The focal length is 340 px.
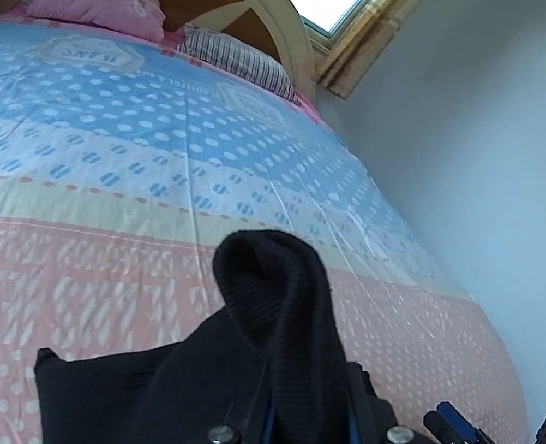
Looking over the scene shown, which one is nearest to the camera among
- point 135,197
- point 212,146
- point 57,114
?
point 135,197

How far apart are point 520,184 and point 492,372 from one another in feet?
4.171

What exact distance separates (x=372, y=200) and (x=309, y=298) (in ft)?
3.125

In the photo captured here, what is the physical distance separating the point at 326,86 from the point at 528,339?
1792 mm

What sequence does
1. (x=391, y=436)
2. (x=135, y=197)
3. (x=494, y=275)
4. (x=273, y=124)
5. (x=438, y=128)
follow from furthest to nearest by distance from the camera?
(x=438, y=128), (x=494, y=275), (x=273, y=124), (x=135, y=197), (x=391, y=436)

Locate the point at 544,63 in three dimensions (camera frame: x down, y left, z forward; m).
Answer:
(-1.055, -1.508, 1.319)

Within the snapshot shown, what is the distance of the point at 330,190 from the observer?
2.809 ft

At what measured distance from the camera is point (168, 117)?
2.237ft

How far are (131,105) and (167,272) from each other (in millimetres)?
462

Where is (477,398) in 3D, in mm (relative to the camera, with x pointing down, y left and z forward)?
(307, -369, 457)

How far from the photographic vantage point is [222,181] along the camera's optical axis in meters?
0.584

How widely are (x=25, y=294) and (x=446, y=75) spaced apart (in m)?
2.372

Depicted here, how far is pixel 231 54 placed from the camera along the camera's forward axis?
1.377 m

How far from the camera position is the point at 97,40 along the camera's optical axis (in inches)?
34.22

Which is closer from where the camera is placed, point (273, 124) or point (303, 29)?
point (273, 124)

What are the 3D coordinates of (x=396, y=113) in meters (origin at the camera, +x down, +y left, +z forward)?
(-0.800, -0.835, 2.163)

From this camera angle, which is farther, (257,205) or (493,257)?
(493,257)

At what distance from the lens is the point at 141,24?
106.4 centimetres

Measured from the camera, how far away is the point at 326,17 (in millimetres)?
1788

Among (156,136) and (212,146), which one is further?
(212,146)

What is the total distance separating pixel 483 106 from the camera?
64.46 inches

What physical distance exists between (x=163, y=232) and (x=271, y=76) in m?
1.271

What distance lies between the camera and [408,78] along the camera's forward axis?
204.1 centimetres
